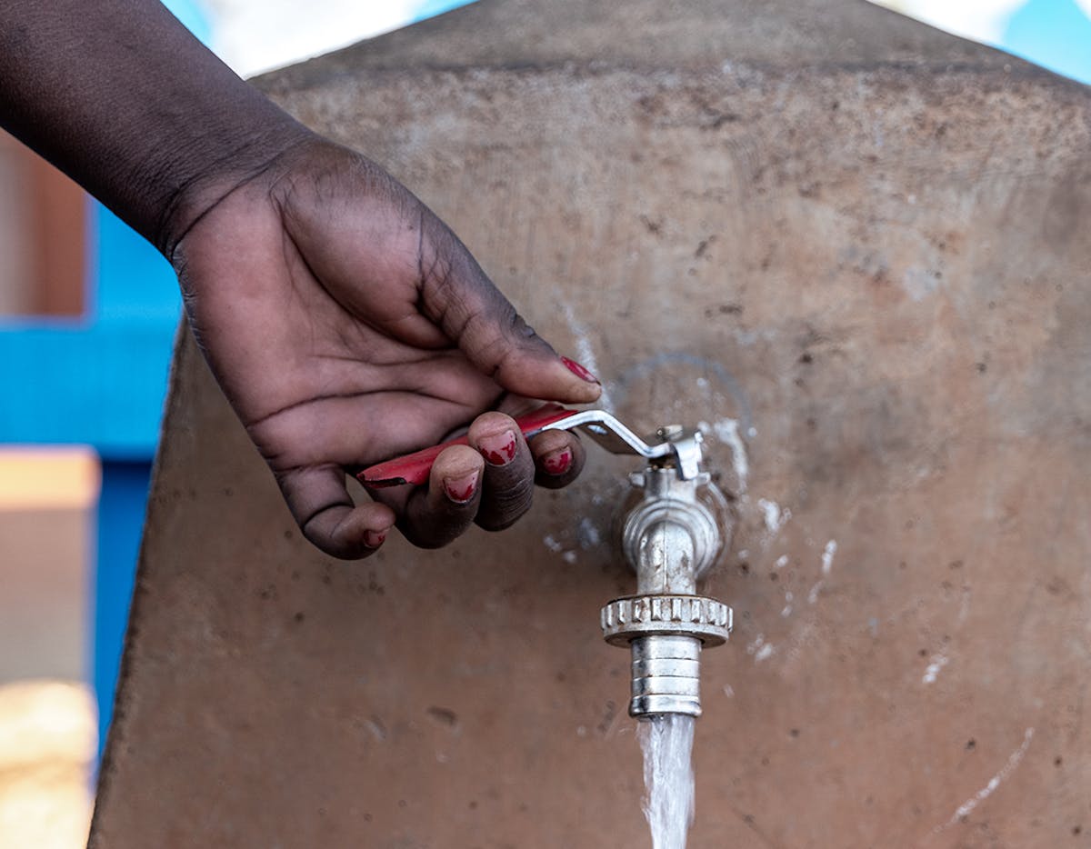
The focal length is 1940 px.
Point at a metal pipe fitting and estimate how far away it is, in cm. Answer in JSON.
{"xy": [669, 583], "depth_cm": 63.3}
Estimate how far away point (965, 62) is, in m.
0.730
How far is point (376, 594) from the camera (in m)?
0.714
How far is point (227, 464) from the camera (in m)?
0.732
